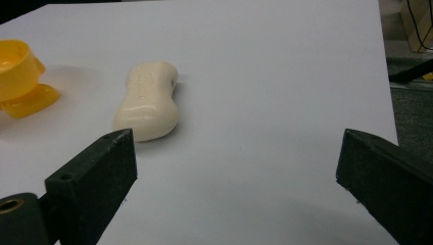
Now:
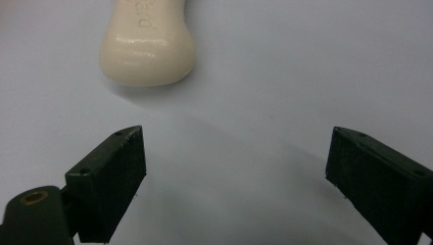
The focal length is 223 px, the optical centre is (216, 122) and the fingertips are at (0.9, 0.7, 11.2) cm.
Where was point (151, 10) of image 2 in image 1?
[147, 91]
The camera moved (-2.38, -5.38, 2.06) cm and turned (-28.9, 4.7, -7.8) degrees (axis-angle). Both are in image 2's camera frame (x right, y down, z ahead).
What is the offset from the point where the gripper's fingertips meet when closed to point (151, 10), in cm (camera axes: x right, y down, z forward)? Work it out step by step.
In image 1: (147, 91)
Lens distortion: small
Without the rotation = (147, 91) rotated by (28.9, -4.7, 7.8) degrees = (121, -63)
Disparity in y = -63 - 10 = -73 px
Pixels from centre = -63 - 122 = -185 px
Depth = (focal length * move down - pixels from centre * move ahead) / disparity = (223 * (-5.38) - (-185) * 2.06) / (-73) = (-1199.74 - (-381.1)) / (-73) = -818.64 / (-73) = 11.2 cm
Right of the camera = (x - centre x) * depth / focal length = (151 - 216) * 11.2 / 223 = -3.3 cm
Down from the camera = (y - centre y) * depth / focal length = (10 - 122) * 11.2 / 223 = -5.6 cm
From the fingertips = (right, down, depth) - fingertips = (-3.3, -5.6, 11.2) - (0.9, 0.7, 11.2) = (-4.2, -6.3, 0.0) cm
Is that point where the fingertips would close? no
